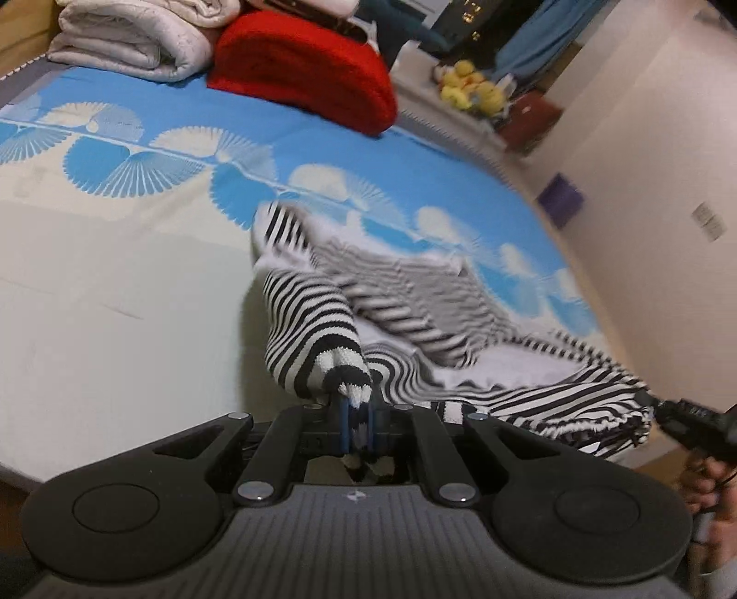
distance from the surface at x=551, y=254 to the surface at x=544, y=152 is roughly 74.9 cm
The z-distance from the camera to the surface at x=121, y=328 is 29.8 cm.
The distance between the lens and the surface at x=392, y=210 is 73.2 cm.
Given the surface at x=551, y=254 and the surface at x=328, y=189, the farther one from the lens is the surface at x=551, y=254.
For the surface at x=217, y=363 versus the surface at x=497, y=81, the deeper object is the surface at x=497, y=81.
The distance from the camera to the surface at x=544, y=152 is 148.6 cm.
